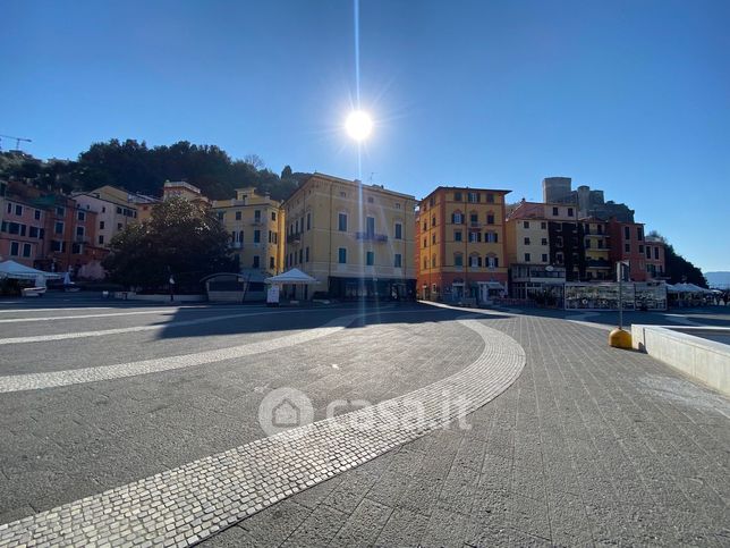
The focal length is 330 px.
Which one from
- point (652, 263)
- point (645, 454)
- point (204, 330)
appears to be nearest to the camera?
point (645, 454)

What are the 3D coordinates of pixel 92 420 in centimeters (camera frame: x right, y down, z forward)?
(-307, 165, 370)

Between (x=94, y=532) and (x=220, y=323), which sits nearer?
(x=94, y=532)

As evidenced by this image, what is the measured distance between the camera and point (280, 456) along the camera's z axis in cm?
305

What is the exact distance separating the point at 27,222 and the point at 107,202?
9.83m

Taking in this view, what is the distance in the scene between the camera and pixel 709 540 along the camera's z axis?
208cm

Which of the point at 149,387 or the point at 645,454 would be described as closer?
the point at 645,454

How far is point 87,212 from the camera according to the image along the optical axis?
46.8 metres

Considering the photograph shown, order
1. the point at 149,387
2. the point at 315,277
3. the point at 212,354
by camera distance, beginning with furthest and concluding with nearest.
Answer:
the point at 315,277 > the point at 212,354 > the point at 149,387

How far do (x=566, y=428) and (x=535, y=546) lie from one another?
2.23 metres

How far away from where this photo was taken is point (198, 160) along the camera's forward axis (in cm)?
6297

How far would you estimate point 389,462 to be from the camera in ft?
9.85

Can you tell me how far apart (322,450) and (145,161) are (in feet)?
257

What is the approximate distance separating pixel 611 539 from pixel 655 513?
57 cm

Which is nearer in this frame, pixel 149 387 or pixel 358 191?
pixel 149 387

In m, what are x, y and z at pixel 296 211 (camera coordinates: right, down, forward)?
(-7.96, -7.24, 38.12)

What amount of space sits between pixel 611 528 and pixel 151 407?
4.73 m

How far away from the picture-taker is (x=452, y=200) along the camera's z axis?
42.7m

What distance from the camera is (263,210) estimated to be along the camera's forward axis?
137 ft

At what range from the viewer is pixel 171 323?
1199 centimetres

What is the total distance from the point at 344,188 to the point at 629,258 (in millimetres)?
45695

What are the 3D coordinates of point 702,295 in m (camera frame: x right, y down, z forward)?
(41.74, 2.67, 40.66)

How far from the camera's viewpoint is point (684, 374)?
6383mm
